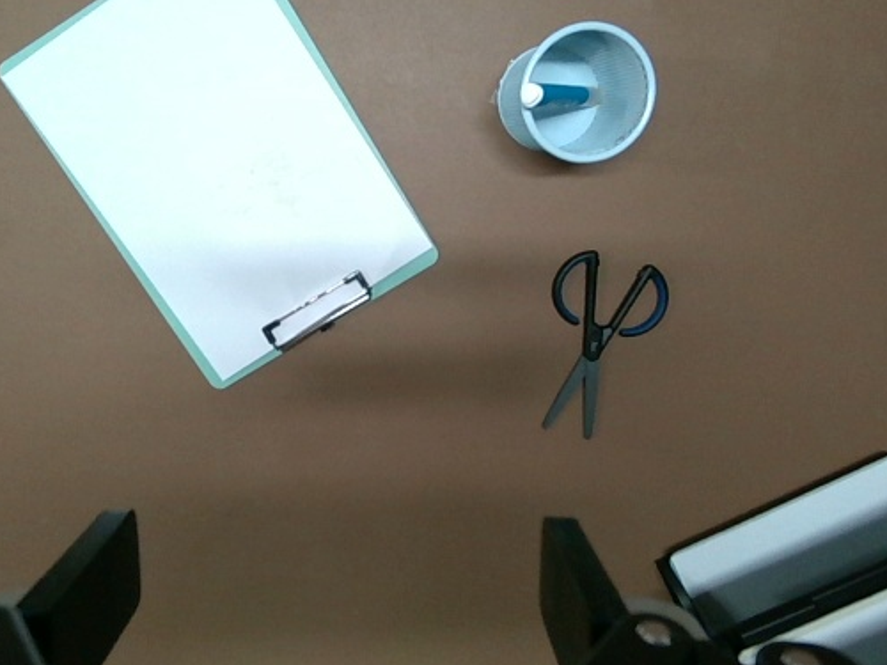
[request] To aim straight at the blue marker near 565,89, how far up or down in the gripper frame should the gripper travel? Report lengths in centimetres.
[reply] 15.9 up
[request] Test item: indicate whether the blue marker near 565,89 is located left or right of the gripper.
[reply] right
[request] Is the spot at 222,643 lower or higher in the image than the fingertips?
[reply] Lower
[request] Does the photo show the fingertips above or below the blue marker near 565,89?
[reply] Below
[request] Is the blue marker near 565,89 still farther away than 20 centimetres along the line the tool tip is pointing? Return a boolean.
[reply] True
